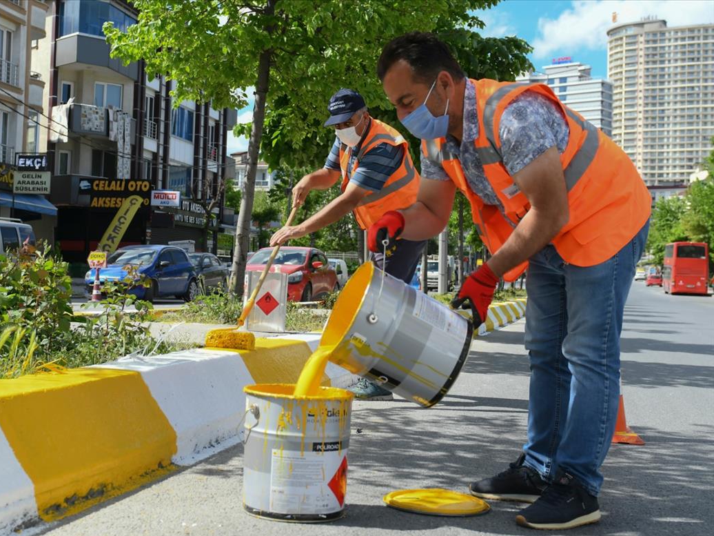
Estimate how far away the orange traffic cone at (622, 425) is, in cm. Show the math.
Endpoints: (622, 394), (615, 443)
Actual span ~ 32.5 cm
Span in pixels = sqrt((622 - 615)**2 + (443 - 394)**2) = 49 px
Focal length ~ 890 px
Distance from the camera = focal length * actual span / span in pixels = 890 * 32.5 / 49 = 590.3 cm
